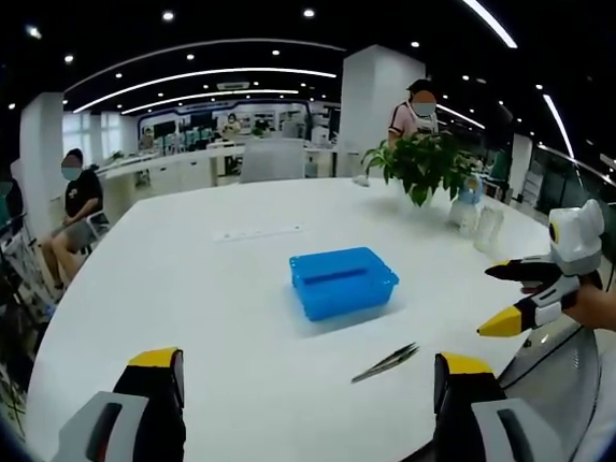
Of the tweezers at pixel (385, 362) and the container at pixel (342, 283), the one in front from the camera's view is the tweezers.
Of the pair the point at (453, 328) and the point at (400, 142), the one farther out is the point at (400, 142).
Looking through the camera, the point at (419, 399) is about 0.210 meters away.
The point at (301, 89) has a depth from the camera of 4.709 meters.
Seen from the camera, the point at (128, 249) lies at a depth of 0.508 meters.
